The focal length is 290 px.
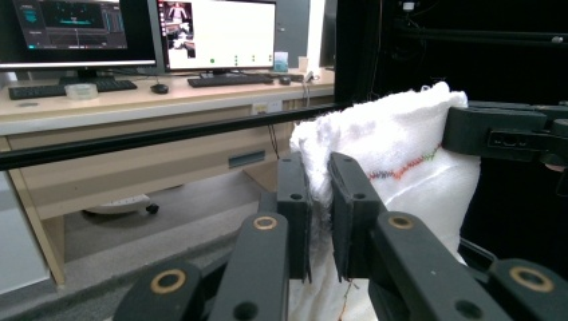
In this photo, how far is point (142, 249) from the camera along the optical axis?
4.695ft

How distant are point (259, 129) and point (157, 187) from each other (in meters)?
0.565

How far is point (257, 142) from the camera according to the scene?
1535mm

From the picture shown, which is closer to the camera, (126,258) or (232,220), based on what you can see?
(126,258)

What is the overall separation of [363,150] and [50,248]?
145.3 centimetres

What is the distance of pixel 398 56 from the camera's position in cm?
130.6

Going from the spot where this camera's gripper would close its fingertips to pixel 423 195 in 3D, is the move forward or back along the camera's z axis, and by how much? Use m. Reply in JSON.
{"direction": "forward", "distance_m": 0.050}

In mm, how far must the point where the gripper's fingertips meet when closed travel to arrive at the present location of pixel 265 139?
1451

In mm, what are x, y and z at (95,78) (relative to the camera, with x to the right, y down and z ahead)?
(-912, -400, 1395)

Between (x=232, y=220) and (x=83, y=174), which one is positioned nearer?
(x=83, y=174)

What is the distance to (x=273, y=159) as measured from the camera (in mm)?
1638

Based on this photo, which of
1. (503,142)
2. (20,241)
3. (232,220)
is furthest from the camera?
(232,220)

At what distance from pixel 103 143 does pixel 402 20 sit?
47.64 inches

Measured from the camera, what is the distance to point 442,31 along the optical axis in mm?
1090

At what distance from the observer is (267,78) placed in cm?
162.7

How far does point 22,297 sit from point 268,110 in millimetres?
1270

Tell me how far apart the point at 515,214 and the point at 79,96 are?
1.661 metres

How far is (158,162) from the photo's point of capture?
1283mm

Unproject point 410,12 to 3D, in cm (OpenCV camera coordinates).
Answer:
(52.7, -62.1, 120.8)

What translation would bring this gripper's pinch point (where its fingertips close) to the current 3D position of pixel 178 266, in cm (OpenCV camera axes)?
(-3.1, 1.4, -5.4)

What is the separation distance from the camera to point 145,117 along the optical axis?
1127 millimetres

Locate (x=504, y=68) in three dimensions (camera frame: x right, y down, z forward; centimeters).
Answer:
(77.1, -32.3, 101.1)

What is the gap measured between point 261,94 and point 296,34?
2936 mm

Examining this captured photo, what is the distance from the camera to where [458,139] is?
0.503ft

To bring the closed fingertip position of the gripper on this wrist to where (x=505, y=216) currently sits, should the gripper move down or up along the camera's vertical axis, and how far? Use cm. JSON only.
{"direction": "down", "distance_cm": 19.6}

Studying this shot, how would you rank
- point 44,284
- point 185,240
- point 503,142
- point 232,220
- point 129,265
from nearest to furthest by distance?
1. point 503,142
2. point 44,284
3. point 129,265
4. point 185,240
5. point 232,220

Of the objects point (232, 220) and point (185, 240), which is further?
point (232, 220)
